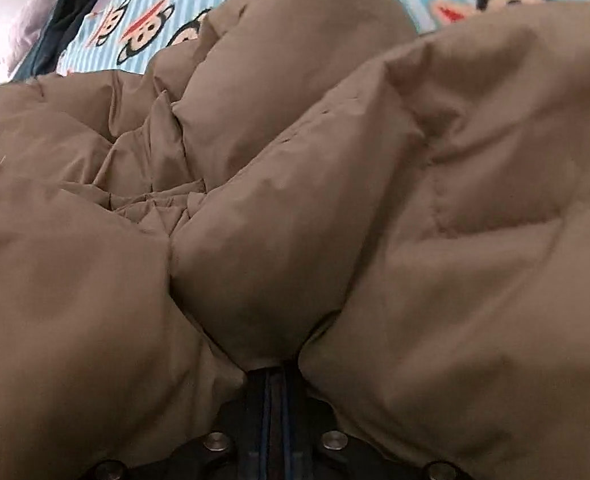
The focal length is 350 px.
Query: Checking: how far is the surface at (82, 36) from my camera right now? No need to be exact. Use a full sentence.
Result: The surface at (82, 36) has a depth from the camera of 38 centimeters.
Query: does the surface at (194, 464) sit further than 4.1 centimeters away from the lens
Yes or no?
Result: Yes
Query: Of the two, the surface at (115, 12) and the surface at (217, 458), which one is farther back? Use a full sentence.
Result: Comparing the surface at (217, 458) and the surface at (115, 12), the more distant object is the surface at (115, 12).
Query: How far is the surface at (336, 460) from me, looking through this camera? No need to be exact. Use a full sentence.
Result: From where the picture was taken, the surface at (336, 460) is about 6 centimeters away.
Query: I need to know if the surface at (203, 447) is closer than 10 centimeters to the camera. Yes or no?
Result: Yes
